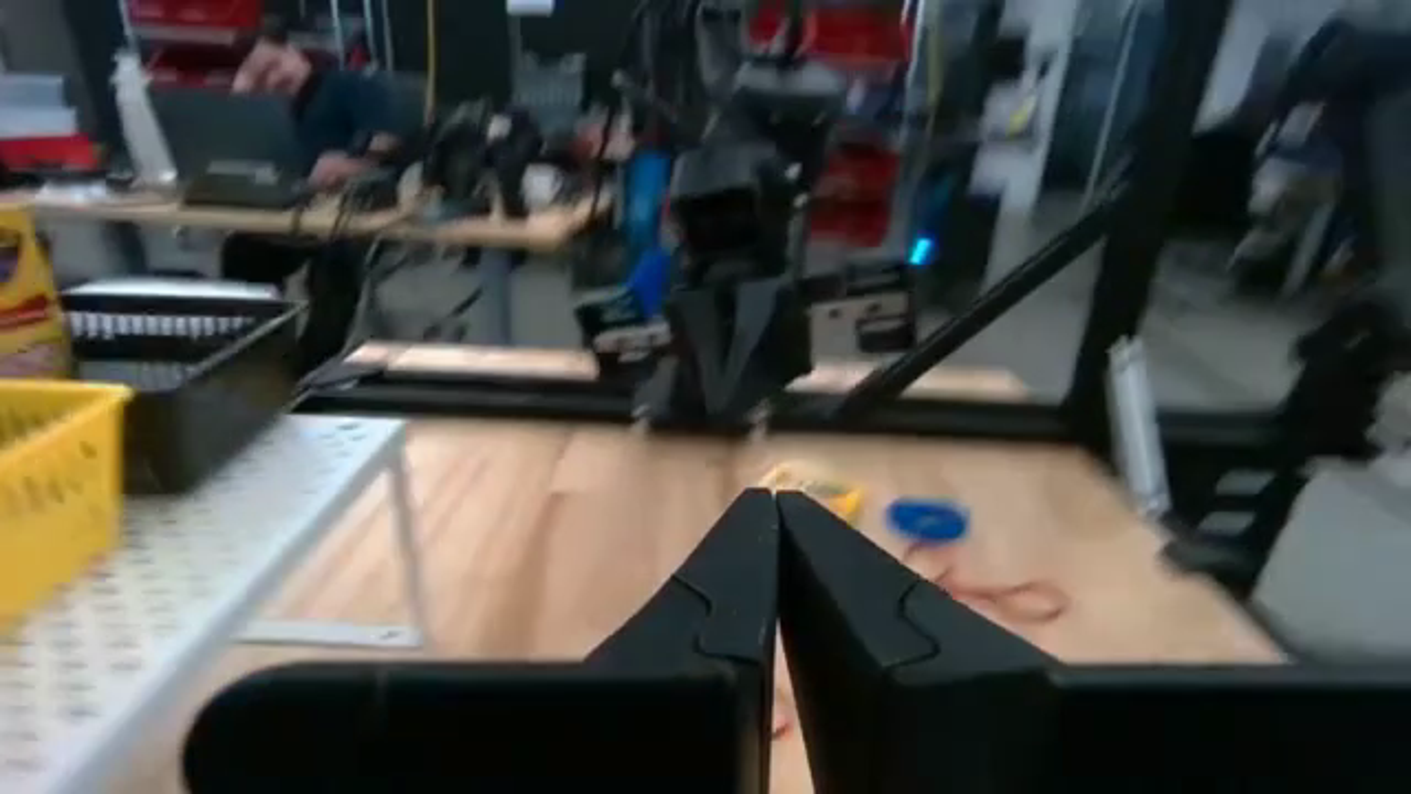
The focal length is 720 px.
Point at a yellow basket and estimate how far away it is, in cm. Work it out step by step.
Location: (60, 486)
Edges: (66, 382), (66, 583)
Span in pixels = 583 - 382 = 201 px
Actual span ≈ 6.7 cm
Distance = focal length × actual span / span in pixels = 720 × 6.7 / 201 = 24.0 cm
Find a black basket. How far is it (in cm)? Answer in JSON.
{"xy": [208, 334], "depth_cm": 34.6}
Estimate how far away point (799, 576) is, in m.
0.084
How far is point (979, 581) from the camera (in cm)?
47.9
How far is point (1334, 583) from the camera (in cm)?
183.9
